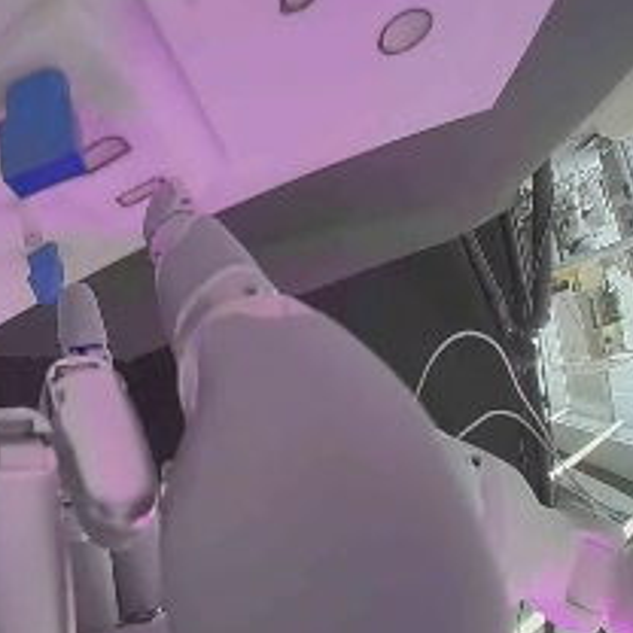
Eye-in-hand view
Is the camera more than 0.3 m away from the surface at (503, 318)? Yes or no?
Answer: yes
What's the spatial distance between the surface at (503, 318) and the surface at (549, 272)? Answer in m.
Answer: 0.100 m
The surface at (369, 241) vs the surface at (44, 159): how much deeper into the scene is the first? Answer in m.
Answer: 0.389 m
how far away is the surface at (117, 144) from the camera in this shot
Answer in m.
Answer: 0.137 m
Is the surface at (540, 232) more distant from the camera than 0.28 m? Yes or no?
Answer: yes
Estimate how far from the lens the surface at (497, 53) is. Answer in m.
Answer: 0.183 m
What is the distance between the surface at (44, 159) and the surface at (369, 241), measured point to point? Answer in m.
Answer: 0.411 m
